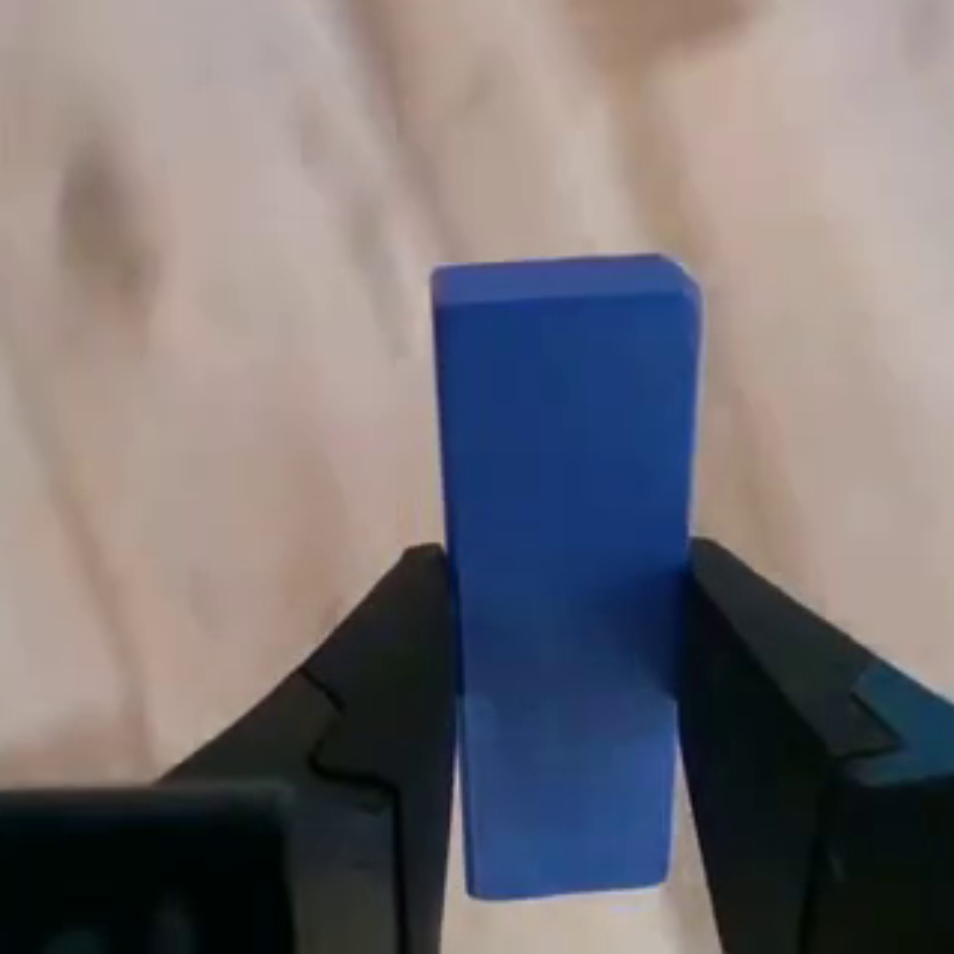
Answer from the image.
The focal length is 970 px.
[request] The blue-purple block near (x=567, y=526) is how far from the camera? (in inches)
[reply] roughly 3.7 in
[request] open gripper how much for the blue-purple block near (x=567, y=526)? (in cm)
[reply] roughly 2.3 cm
